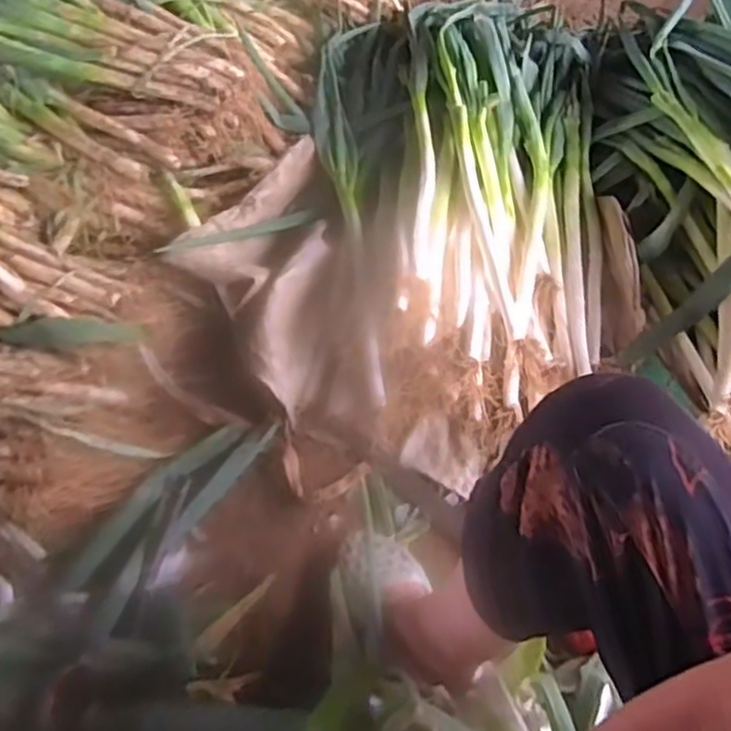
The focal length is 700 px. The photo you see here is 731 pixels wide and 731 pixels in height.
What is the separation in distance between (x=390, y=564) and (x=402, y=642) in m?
0.119

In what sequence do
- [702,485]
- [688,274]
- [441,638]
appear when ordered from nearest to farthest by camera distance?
[702,485], [441,638], [688,274]

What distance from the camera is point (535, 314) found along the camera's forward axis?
1.025 metres

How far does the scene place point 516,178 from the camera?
3.603 ft

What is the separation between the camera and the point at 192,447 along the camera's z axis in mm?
1073

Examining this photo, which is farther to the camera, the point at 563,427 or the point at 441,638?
the point at 441,638

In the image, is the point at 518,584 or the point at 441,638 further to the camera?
the point at 441,638

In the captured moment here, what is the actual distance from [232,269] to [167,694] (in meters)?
0.556

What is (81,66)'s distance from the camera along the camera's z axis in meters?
1.314

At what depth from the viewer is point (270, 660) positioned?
887 mm

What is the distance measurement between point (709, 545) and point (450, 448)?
57.9 cm

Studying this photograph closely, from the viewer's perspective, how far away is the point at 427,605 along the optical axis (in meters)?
0.767

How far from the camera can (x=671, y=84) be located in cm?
100.3

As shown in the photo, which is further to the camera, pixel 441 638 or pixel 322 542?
pixel 322 542

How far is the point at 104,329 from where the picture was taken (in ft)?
3.629

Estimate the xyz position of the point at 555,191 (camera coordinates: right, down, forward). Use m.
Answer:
(0.318, -0.291, 1.103)

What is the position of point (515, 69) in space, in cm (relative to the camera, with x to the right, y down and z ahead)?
(27.8, -54.8, 119.6)

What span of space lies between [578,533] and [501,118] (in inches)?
33.42

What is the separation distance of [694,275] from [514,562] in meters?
0.666

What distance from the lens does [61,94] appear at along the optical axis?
133.2 centimetres

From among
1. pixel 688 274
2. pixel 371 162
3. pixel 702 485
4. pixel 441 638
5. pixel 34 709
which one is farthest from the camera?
pixel 371 162

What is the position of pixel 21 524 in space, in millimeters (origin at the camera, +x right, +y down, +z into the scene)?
(-425, 184, 1012)

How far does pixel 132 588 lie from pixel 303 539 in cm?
20.8
